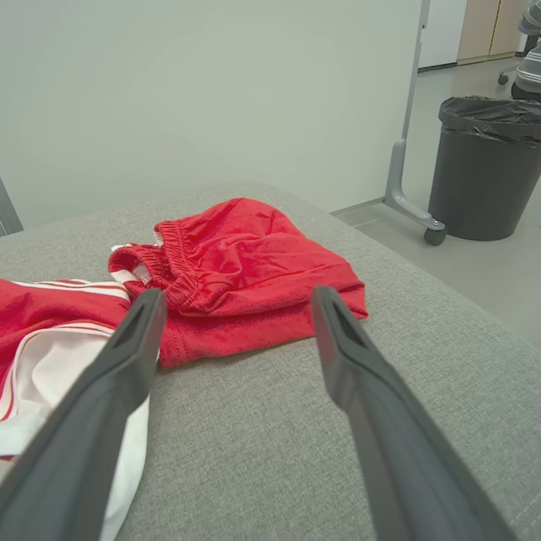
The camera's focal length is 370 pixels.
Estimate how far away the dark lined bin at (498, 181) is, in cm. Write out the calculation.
Real span ≈ 36.9 cm
Opposite edges: (492, 240), (507, 99)
Apparent span = √((507 − 492)² + (240 − 99)²) = 142 px
Depth = focal length × real span / apparent span = 370 × 36.9 / 142 = 96.1 cm
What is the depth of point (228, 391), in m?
0.23
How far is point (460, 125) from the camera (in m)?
0.90
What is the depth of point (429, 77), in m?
2.99
